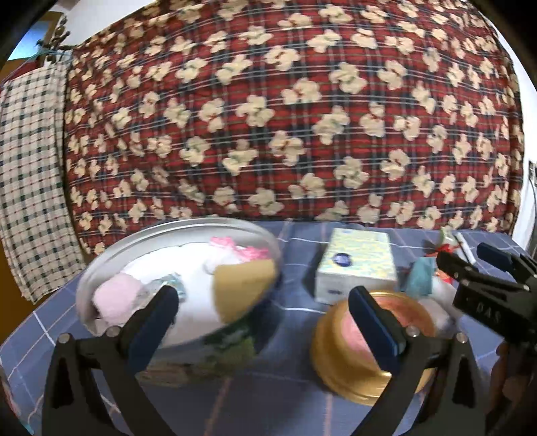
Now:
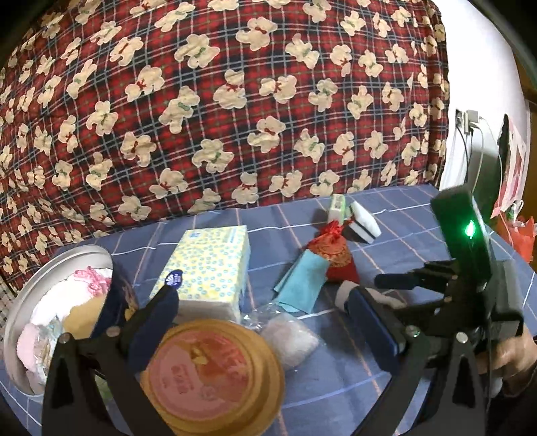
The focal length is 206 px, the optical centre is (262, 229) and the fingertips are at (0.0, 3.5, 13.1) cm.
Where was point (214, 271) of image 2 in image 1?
[378, 258]
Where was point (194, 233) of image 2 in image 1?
[345, 230]
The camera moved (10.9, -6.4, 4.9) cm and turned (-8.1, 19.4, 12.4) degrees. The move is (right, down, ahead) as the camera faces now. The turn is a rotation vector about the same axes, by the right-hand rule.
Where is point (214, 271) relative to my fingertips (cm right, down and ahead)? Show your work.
In image 1: (378, 258)
Lens distortion: too large to triangulate
Depth by eye ≈ 20.4 cm
Right of the camera ≈ -4.9 cm
Down from the camera ≈ 4.3 cm
Offset = (right, down, depth) - fingertips = (-4.9, 4.3, 20.4) - (0.0, 3.5, 13.1) = (-4.9, 0.8, 7.3) cm
Between the fingers? no
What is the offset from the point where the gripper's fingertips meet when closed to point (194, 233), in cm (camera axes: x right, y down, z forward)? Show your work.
In image 1: (345, 230)
Lens distortion: too large to triangulate
Depth by eye ≈ 27.2 cm
Right of the camera ≈ -9.4 cm
Down from the camera ≈ 0.5 cm
Offset = (right, down, depth) - fingertips = (-9.4, 0.5, 27.2) - (0.0, 3.5, 13.1) = (-9.4, -3.0, 14.1) cm
Between the fingers? no
